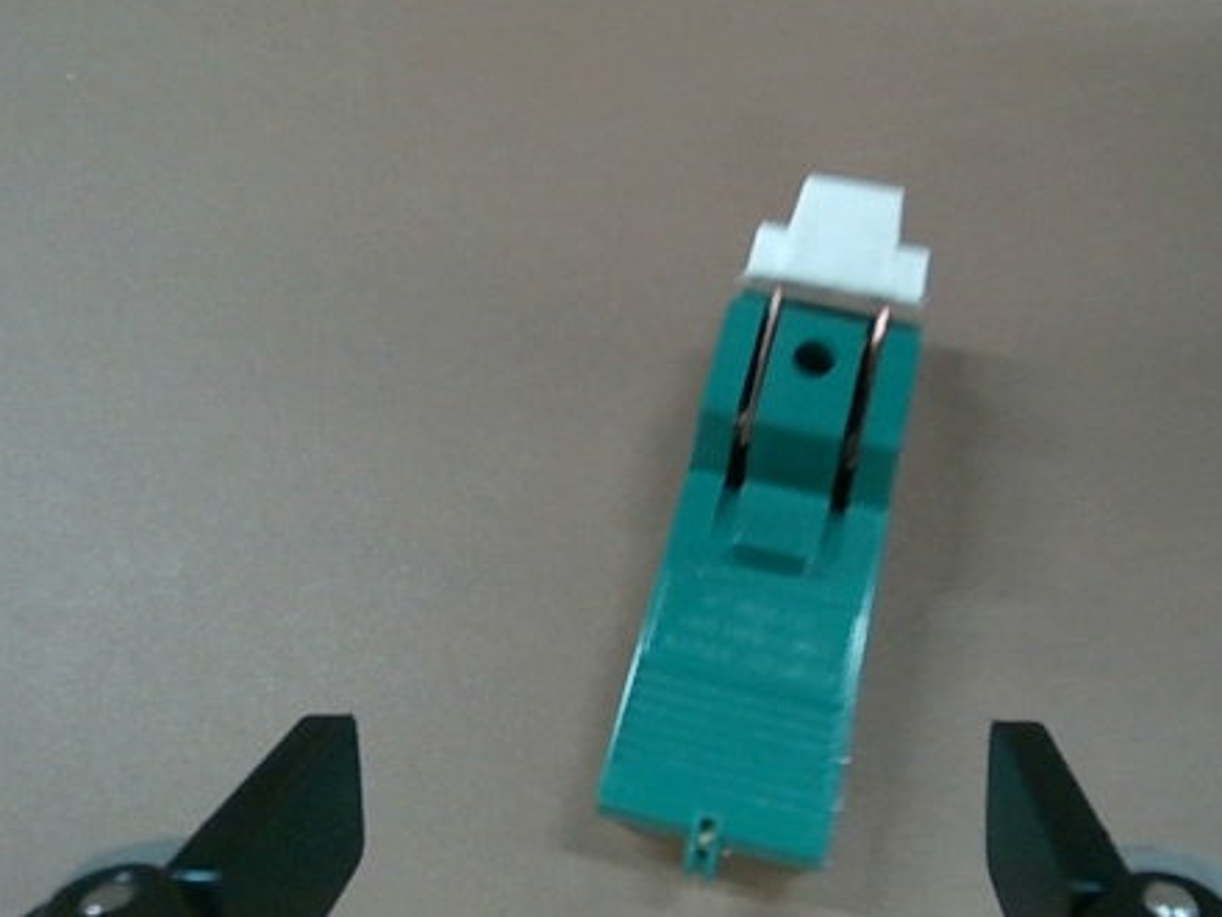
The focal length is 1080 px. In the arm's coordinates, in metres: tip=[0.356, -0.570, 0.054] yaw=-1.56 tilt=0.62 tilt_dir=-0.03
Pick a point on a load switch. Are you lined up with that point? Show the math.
Load switch: at (787, 568)
Spot straight below the gripper: (681, 814)
Error right in the image ~ 0.020 m
Error up in the image ~ 0.046 m
Image right, in the arm's axes = (cos(yaw), sin(yaw)) = (cos(-1.56), sin(-1.56)) = (0.011, -1.000)
Image up, in the arm's axes = (-sin(yaw), cos(yaw)) = (1.000, 0.011)
Move = error right * image right + error up * image up = 0.020 * (0.011, -1.000) + 0.046 * (1.000, 0.011) = (0.046, -0.019) m
New position = tip + move = (0.356, -0.570) + (0.046, -0.019) = (0.402, -0.589) m
Distance to move = sqrt(0.046**2 + (-0.019)**2) = 0.050 m
Lined up (within 0.02 m)? 0.050 >= 0.02, so no
